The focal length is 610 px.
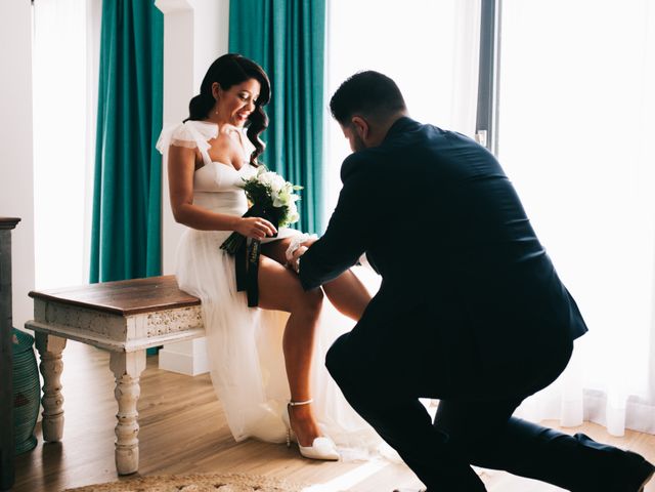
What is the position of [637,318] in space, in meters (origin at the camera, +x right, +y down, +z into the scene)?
(1.30, 0.30, 2.58)

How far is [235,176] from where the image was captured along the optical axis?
8.61 feet

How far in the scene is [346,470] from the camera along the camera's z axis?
2.18 m

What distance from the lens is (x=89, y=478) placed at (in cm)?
212

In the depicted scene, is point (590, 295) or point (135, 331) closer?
point (135, 331)

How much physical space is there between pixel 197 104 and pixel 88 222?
2.42 meters

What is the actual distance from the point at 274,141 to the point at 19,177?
1.42 metres

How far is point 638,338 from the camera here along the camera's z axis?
8.55 feet

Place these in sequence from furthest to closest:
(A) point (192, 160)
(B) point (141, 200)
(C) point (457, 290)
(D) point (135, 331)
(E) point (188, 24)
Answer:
(B) point (141, 200), (E) point (188, 24), (A) point (192, 160), (D) point (135, 331), (C) point (457, 290)

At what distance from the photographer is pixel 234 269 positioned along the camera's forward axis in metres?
2.47

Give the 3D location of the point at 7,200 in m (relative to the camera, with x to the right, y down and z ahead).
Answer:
(-1.33, -0.19, 2.55)

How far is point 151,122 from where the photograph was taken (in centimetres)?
391

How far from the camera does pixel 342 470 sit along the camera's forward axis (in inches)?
85.9

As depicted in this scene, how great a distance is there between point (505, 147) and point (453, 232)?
5.34 ft

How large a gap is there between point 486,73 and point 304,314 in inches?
59.8

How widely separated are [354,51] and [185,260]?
155 centimetres

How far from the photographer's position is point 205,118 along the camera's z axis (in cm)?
273

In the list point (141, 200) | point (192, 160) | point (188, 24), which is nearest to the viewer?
point (192, 160)

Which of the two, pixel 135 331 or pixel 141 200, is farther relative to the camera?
pixel 141 200

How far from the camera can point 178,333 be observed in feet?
7.46

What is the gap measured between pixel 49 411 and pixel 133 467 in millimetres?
509

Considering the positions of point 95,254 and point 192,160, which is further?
point 95,254

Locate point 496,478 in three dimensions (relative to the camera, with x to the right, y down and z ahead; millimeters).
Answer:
(596, 815, 2162)
